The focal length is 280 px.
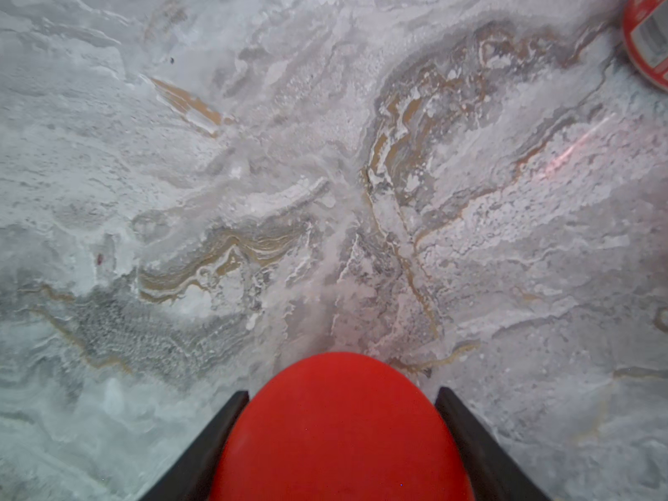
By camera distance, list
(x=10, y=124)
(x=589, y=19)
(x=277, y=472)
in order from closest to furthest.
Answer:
(x=277, y=472)
(x=589, y=19)
(x=10, y=124)

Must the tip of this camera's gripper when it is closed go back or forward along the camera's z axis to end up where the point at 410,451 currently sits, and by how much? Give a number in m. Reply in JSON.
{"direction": "back", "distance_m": 0.024}

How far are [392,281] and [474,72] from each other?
0.350 feet

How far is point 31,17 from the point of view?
0.167m

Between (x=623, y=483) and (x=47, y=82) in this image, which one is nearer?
(x=623, y=483)

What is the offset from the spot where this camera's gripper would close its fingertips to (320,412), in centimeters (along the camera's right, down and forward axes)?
(-0.6, -0.9, -2.0)

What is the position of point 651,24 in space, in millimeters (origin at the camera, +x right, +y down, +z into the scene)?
(134, -89, 115)

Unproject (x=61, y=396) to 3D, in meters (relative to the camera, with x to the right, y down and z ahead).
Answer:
(-0.129, 0.064, 0.136)

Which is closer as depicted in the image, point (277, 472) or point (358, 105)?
point (277, 472)

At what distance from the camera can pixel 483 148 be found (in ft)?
0.437

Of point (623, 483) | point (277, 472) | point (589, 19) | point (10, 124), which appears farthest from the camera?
point (10, 124)

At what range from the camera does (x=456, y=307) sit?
125mm

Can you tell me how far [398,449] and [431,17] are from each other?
0.180 m

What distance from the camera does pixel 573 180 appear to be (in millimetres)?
128

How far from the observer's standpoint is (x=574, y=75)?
0.439ft

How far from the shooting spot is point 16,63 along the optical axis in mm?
163

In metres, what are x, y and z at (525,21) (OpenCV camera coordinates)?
(0.098, -0.109, 0.139)

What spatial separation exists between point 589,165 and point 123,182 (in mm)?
229

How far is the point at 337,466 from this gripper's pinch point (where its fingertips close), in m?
0.027

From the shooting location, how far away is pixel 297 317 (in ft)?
0.428

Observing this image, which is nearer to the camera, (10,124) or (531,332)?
(531,332)

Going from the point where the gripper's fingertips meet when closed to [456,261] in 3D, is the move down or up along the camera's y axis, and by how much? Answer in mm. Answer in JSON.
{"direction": "up", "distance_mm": 44}

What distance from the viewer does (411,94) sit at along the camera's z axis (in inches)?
5.51

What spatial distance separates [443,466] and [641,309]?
118mm

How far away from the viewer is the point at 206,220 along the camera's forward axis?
14.1cm

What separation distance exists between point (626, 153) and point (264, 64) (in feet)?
0.597

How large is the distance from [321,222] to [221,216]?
5.0 centimetres
